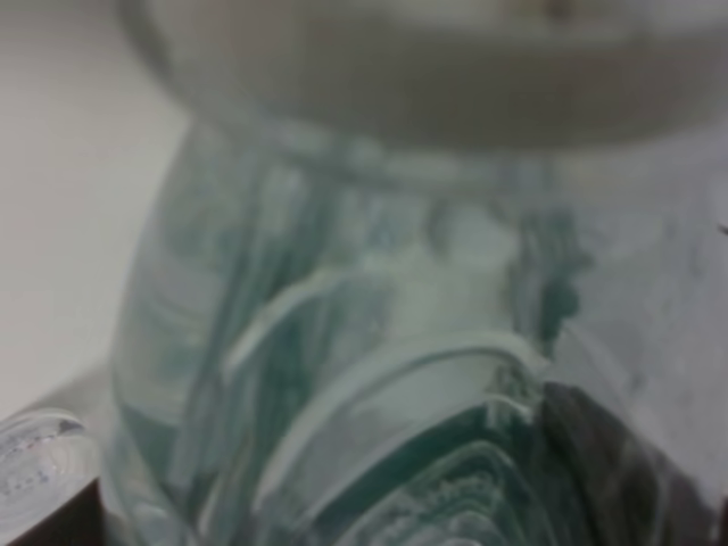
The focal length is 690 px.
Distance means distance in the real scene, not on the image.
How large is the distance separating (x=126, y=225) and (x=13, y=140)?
5.9 centimetres

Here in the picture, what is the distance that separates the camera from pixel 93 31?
20.8 centimetres

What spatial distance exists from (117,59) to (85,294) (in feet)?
0.29

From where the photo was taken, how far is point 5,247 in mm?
219

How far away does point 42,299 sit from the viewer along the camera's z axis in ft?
0.80

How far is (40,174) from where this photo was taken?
0.714 ft

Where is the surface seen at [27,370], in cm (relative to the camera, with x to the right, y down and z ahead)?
(-12.1, 3.5, 25.1)

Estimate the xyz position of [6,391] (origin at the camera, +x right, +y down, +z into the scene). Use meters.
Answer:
(-0.127, 0.042, 0.247)

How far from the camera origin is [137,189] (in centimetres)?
25.3

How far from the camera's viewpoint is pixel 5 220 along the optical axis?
0.21 meters

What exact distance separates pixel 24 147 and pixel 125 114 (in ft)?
0.12

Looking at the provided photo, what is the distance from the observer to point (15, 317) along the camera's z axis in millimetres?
236

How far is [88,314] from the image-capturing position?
26.4 centimetres

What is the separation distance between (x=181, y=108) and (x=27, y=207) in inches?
2.52

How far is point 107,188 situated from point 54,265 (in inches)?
1.26

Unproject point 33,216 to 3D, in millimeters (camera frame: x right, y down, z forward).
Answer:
(-106, -18, 223)

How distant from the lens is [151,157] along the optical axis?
0.826 ft
